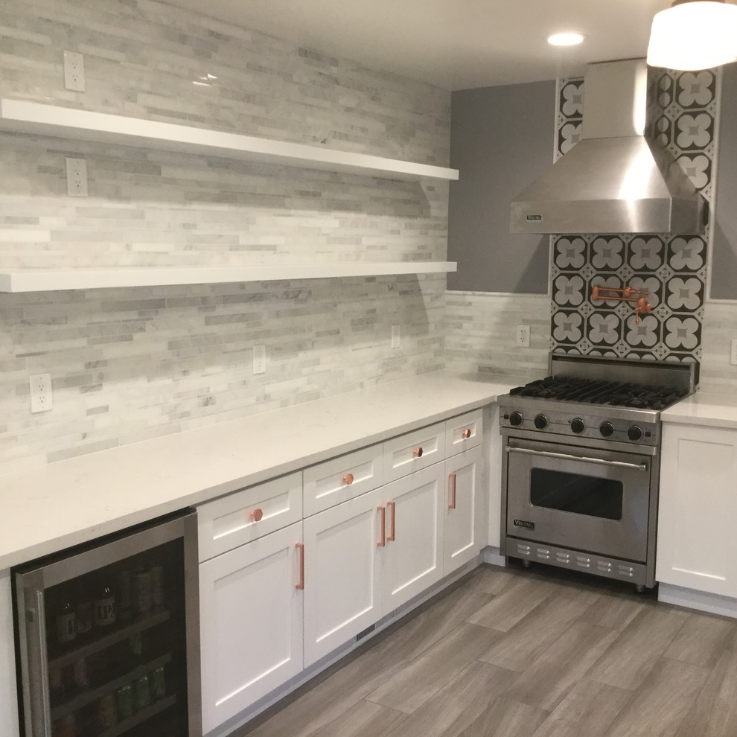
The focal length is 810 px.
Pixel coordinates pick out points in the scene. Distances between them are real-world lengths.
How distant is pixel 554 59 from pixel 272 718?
2.96m

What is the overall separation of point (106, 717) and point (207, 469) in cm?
73

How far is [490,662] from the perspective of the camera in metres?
3.03

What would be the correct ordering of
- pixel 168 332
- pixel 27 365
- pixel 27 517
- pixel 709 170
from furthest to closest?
1. pixel 709 170
2. pixel 168 332
3. pixel 27 365
4. pixel 27 517

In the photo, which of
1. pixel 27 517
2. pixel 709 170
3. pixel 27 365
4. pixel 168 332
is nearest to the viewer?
pixel 27 517

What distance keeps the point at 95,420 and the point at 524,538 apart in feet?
6.86

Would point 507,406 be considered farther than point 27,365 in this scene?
Yes

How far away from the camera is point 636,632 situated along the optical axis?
3.29 metres

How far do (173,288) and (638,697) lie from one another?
7.12 feet

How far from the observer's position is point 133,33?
8.75 ft

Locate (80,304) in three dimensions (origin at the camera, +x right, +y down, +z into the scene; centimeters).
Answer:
(-92, -21, 261)

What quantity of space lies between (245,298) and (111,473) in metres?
1.02

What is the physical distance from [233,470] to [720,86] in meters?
2.82

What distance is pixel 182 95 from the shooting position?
287 centimetres

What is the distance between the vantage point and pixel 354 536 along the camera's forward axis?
297 cm

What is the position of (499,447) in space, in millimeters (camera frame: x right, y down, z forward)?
(626, 374, 3867)

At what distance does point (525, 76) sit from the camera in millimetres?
4000

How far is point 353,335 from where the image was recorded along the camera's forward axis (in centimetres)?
385

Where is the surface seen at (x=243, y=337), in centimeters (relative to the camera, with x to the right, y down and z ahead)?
(-50, -12, 324)

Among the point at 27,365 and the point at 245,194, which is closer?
the point at 27,365

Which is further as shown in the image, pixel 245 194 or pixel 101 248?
pixel 245 194

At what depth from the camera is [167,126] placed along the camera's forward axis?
2461 mm

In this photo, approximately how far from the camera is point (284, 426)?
3.11 m
